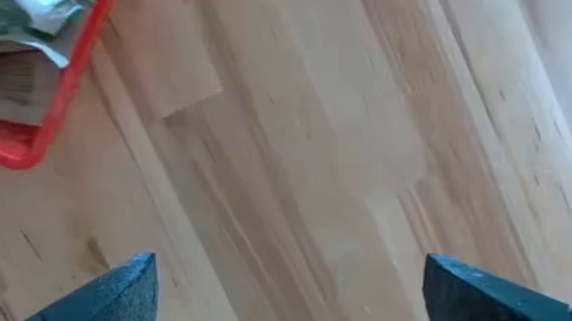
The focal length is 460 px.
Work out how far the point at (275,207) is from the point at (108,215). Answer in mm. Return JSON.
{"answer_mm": 82}
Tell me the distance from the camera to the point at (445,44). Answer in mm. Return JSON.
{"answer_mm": 267}
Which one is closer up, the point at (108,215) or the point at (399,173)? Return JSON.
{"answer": "point at (108,215)"}
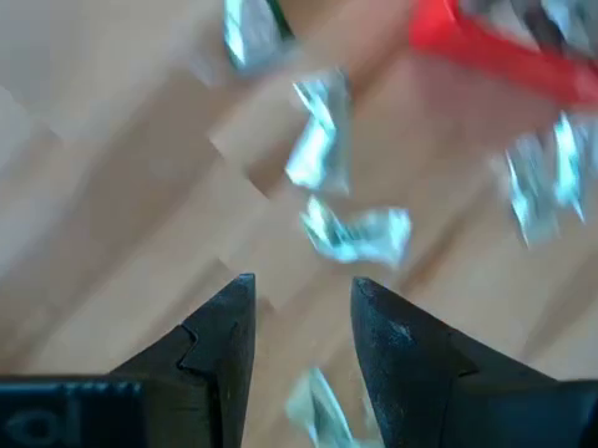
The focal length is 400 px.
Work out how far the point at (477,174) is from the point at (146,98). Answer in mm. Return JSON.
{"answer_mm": 188}
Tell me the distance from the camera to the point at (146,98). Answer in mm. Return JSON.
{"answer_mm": 186}
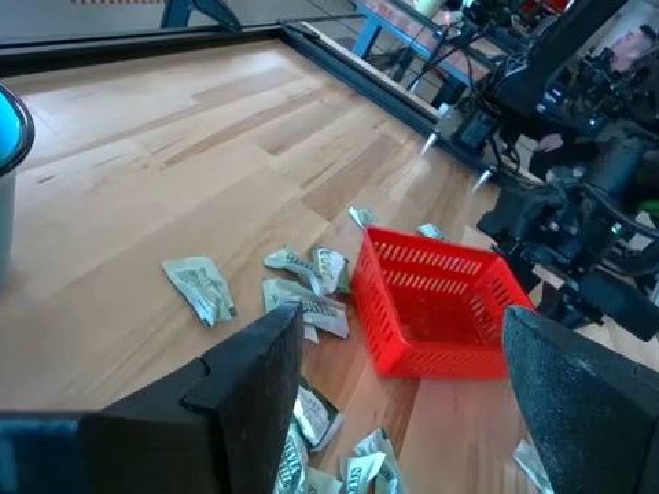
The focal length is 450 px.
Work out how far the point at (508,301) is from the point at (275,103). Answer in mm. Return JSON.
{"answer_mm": 365}
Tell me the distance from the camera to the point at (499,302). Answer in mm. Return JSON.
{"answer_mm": 389}
